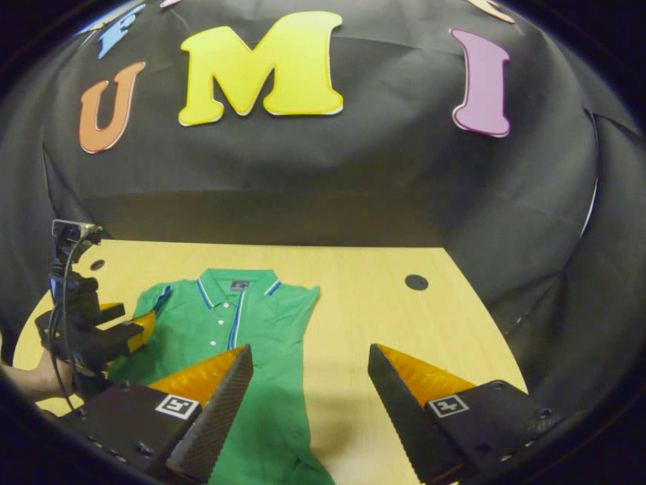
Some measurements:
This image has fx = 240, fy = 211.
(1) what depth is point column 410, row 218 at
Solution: 52.7 cm
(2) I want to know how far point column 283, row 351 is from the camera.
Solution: 32.2 cm
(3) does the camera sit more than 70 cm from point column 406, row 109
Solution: no
